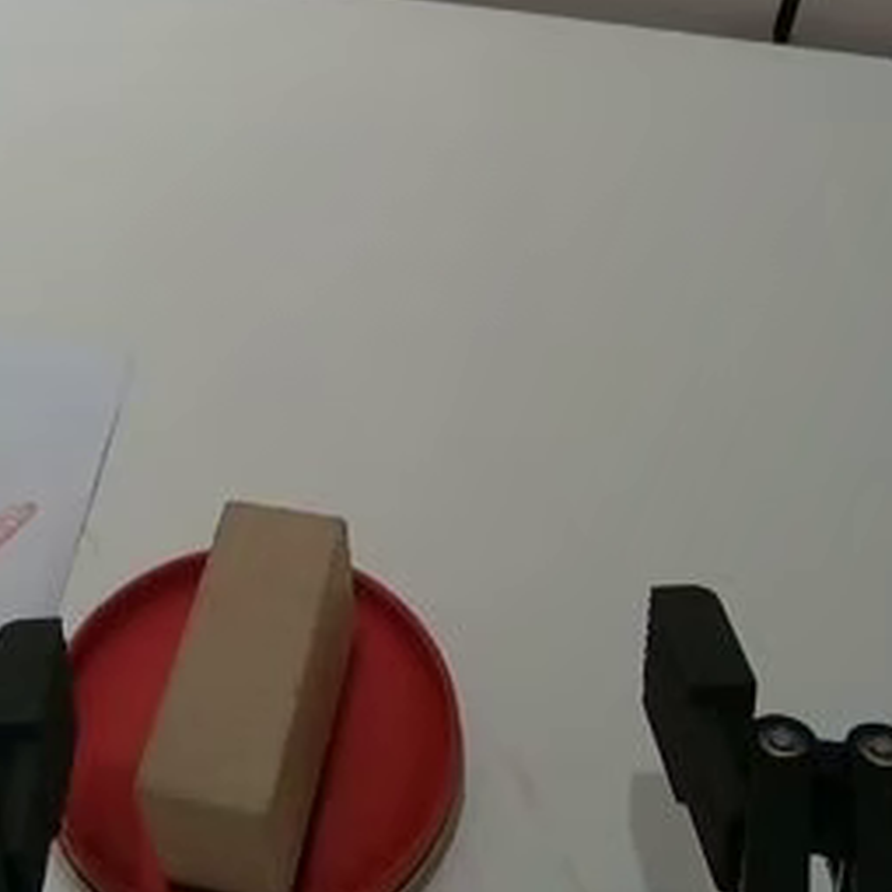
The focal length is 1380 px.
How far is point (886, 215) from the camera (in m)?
0.308
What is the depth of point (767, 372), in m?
0.283
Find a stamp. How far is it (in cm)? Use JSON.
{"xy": [250, 687], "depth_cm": 18.8}
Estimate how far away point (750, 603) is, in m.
0.246
